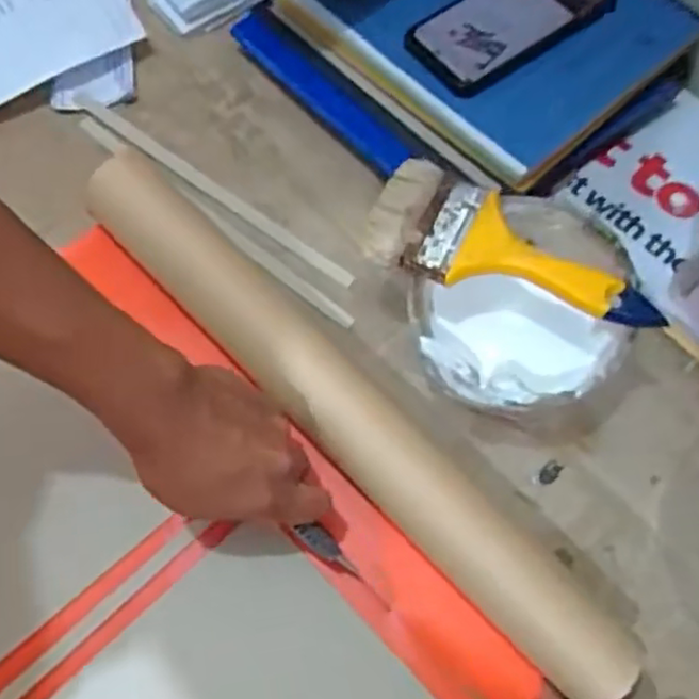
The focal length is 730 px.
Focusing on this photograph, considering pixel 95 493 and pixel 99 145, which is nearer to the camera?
pixel 95 493

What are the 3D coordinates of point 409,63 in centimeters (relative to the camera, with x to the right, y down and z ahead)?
(4.8, -23.0, 58.4)

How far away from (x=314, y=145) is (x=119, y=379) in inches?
12.64

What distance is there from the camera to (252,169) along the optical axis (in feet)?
2.014

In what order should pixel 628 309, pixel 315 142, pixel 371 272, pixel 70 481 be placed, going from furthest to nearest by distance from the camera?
pixel 315 142
pixel 371 272
pixel 70 481
pixel 628 309

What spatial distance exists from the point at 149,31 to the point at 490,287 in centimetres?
39.6

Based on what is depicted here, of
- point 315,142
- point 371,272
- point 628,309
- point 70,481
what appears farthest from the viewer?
point 315,142

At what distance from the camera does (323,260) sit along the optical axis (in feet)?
1.851

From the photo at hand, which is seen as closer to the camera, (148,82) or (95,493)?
(95,493)

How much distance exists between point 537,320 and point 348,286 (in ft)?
0.470

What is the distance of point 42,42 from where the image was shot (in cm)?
65.2

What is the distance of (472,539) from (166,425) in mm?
197

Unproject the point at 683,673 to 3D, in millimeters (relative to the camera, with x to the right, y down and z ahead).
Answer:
(204, 198, 444)

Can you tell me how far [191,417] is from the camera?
387 millimetres

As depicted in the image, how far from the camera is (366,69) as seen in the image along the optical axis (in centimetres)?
59.4

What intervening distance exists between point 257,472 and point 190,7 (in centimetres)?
46.0

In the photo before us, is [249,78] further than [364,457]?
Yes

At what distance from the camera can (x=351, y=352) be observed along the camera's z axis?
0.525m

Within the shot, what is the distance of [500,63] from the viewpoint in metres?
0.572

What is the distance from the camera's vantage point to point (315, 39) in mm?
615

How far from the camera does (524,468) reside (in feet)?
1.640

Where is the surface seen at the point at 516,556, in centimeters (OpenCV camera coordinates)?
(10.2, 12.7, 44.5)

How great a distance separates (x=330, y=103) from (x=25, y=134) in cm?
26.2
